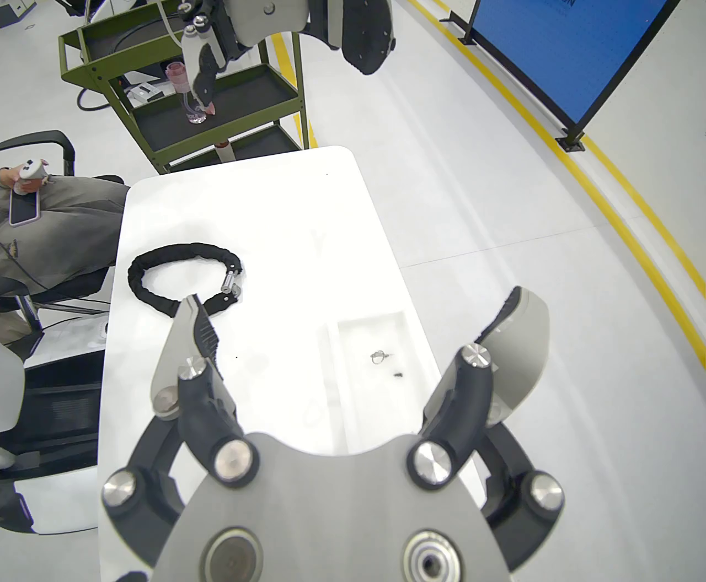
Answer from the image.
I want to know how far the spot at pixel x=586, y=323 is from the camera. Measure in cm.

116.8

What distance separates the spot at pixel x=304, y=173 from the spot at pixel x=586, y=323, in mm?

1421

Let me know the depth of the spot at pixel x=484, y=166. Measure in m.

1.594

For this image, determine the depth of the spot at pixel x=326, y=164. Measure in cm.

68.5

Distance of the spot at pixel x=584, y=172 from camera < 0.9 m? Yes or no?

No.

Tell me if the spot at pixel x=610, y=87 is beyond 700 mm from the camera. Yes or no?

Yes.

